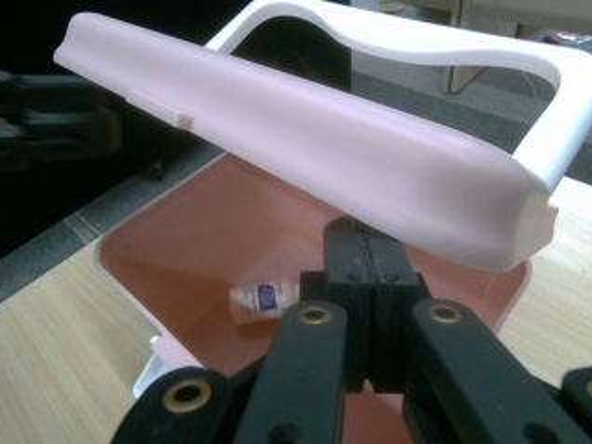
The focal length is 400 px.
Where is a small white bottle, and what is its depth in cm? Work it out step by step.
Pixel: (258, 300)
Opposite edges: (261, 284), (268, 319)
Size in pixels = sqrt((268 - 261)^2 + (319 - 284)^2) = 36 px
Real size: about 2.8 cm
Depth = focal length * real size / size in pixels = 400 * 2.8 / 36 = 31.1 cm
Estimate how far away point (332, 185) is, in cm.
9.0
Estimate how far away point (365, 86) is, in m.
1.83
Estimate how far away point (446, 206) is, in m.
0.08
